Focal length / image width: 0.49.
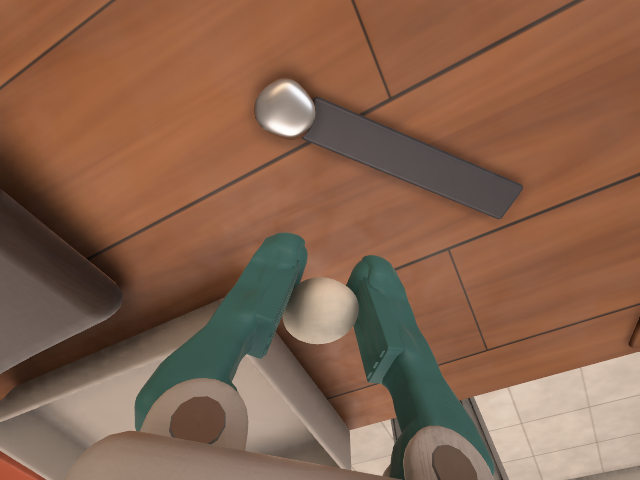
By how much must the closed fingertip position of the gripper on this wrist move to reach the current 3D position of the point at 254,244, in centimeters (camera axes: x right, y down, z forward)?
(-5.4, -0.8, 13.4)

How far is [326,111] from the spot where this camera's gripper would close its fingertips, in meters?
0.12

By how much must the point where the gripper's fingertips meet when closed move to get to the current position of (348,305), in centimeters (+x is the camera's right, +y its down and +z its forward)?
(0.7, 1.0, -1.8)

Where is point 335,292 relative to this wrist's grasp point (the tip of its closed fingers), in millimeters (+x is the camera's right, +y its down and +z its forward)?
(3, 6, -18)

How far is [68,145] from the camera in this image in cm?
22.5

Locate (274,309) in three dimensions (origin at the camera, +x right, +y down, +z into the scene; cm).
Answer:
(-1.2, 1.9, 8.7)

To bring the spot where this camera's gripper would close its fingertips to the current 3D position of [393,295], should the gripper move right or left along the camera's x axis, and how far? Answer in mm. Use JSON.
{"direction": "right", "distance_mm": 22}

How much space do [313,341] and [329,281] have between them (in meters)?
0.02

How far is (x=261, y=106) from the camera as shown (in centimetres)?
19.7

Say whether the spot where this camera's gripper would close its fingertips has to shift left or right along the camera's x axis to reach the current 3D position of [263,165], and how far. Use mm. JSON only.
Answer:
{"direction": "left", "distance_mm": 42}

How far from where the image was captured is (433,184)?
22.3 centimetres

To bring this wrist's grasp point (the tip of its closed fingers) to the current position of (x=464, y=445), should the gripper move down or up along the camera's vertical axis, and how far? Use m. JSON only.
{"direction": "down", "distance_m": 0.032}

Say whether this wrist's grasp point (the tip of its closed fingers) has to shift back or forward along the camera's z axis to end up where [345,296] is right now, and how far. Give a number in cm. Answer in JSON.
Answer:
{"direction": "back", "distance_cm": 1.7}

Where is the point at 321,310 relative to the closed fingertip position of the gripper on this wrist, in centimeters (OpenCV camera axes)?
(-0.2, 1.1, -2.1)

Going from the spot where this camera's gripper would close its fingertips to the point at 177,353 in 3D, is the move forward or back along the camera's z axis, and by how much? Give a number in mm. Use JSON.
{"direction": "back", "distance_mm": 53}

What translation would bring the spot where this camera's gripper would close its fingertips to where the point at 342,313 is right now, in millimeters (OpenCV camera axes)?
(5, 12, -19)

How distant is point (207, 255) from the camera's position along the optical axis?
0.26m

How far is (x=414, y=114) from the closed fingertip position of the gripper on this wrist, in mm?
138

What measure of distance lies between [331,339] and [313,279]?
20 millimetres

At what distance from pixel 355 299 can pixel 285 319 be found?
26mm
